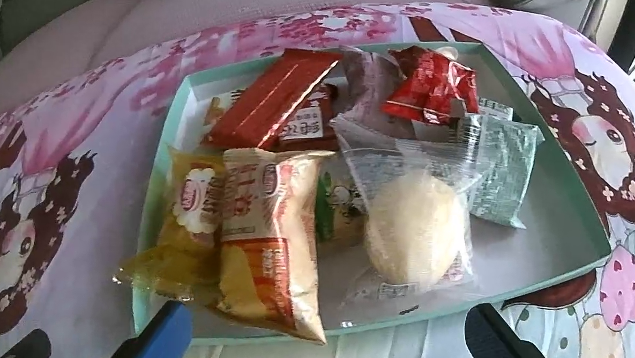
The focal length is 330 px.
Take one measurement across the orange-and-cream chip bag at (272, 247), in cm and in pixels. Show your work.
Real span ≈ 8.1 cm
Edges: (270, 328), (276, 153)
Span in pixels = √((276 - 270)² + (328 - 153)²) = 175 px
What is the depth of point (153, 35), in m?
0.413
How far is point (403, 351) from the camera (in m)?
0.164
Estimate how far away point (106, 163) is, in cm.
26.3
